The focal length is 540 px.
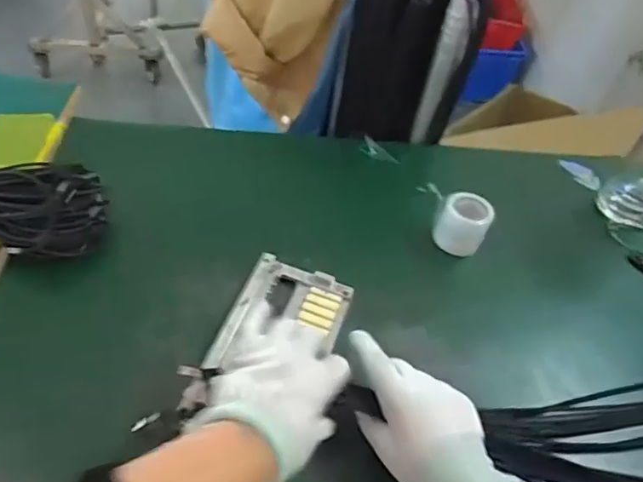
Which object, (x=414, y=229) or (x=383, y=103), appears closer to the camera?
(x=414, y=229)

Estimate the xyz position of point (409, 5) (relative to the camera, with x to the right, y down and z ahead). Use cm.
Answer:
(10.2, -28.4, 66.8)

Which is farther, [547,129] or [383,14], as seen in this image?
[547,129]

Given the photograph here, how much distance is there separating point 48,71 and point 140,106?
376mm

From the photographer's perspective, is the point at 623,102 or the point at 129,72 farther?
the point at 129,72

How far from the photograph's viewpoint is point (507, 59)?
2.132 metres

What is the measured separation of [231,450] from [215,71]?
0.911 metres

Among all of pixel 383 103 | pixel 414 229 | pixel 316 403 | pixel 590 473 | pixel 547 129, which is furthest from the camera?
pixel 547 129

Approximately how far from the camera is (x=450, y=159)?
0.800 metres

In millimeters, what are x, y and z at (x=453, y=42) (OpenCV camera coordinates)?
(155, -240, 675)

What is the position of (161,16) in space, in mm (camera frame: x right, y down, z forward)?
(-657, -916, 2141)

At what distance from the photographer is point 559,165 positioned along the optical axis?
2.494 feet

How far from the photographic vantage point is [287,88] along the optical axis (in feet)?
2.851

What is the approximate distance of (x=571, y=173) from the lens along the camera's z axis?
2.500 feet

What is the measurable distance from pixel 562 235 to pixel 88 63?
2063 millimetres

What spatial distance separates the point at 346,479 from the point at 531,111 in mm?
1458

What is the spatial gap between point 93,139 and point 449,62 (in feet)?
1.507

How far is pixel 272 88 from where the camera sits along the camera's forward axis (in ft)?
2.915

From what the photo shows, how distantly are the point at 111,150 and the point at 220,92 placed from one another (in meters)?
0.487

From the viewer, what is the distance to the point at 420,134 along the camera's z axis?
0.772m

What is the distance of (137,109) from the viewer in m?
2.156

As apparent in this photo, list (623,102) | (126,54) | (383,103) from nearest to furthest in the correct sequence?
(383,103) < (623,102) < (126,54)

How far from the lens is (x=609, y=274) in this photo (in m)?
0.653
